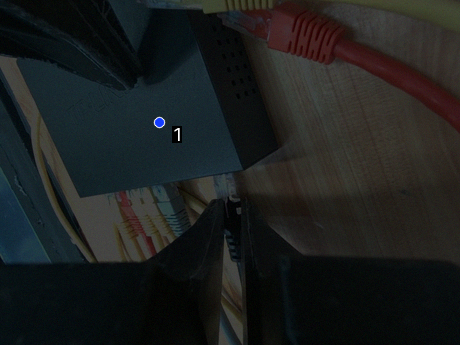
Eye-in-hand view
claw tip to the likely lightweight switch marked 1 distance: 0.052 m
